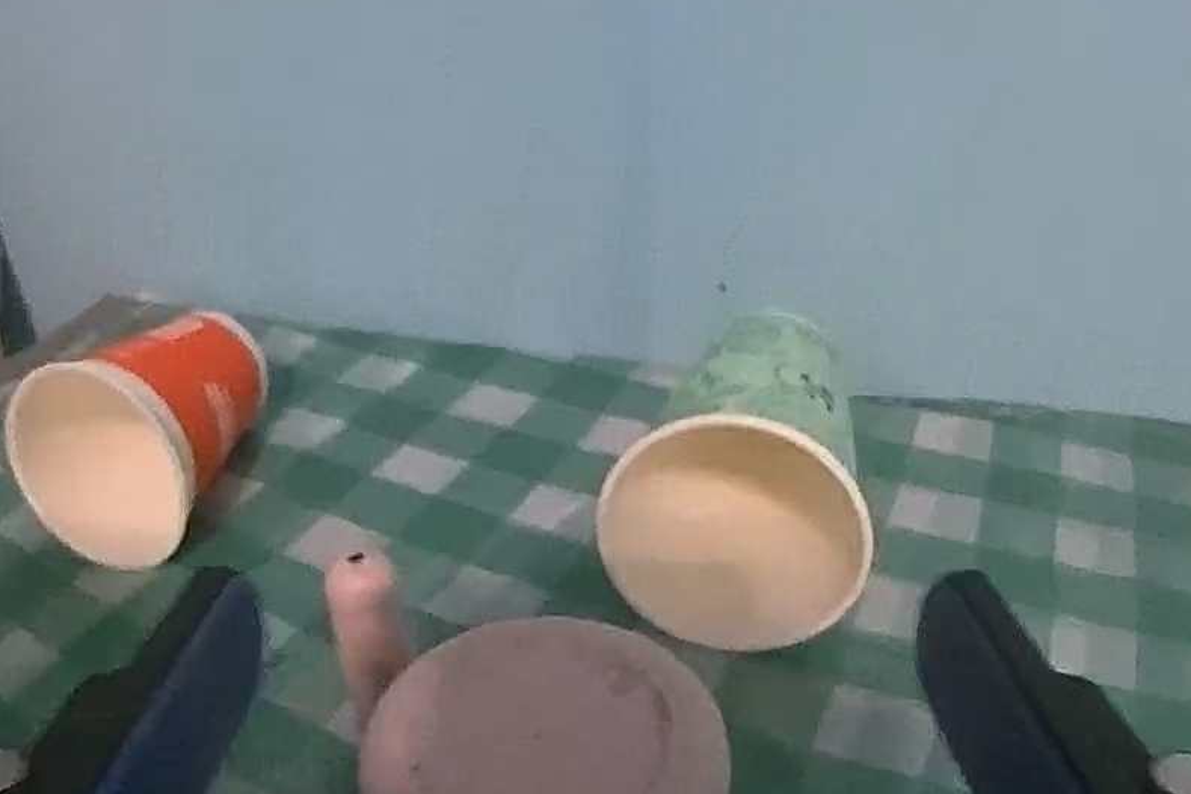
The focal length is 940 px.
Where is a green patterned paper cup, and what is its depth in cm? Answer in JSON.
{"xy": [731, 526], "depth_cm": 33.0}
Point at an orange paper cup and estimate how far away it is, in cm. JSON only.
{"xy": [118, 437], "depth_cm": 35.7}
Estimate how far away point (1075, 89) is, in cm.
33.9
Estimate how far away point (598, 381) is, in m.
0.453
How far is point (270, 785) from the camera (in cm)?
24.6
